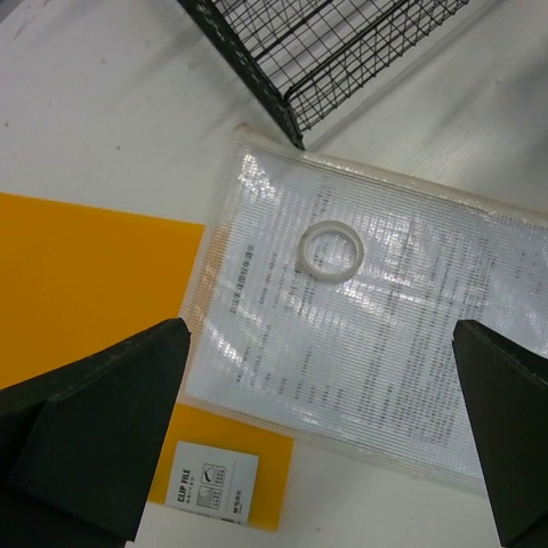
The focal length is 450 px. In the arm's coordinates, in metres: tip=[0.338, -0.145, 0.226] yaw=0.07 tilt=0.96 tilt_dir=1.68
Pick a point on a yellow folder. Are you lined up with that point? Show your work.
Yellow folder: pixel (67, 279)
Where the gripper would land if it went straight down: (346, 318)
Gap right in the image: about -0.243 m
Gap up in the image: about 0.035 m
Image right, in the arm's axes = (cos(yaw), sin(yaw)) = (cos(0.07), sin(0.07)) = (0.998, 0.070)
Image up, in the arm's axes = (-sin(yaw), cos(yaw)) = (-0.070, 0.998)
Move = gap right * image right + gap up * image up = -0.243 * (0.998, 0.070) + 0.035 * (-0.070, 0.998) = (-0.245, 0.018) m
Goal = tip + move = (0.338, -0.145) + (-0.245, 0.018) = (0.093, -0.127) m
Length of the move = sqrt((-0.245)^2 + 0.018^2) = 0.246 m
Lined up (within 0.02 m)? 0.246 >= 0.02, so no
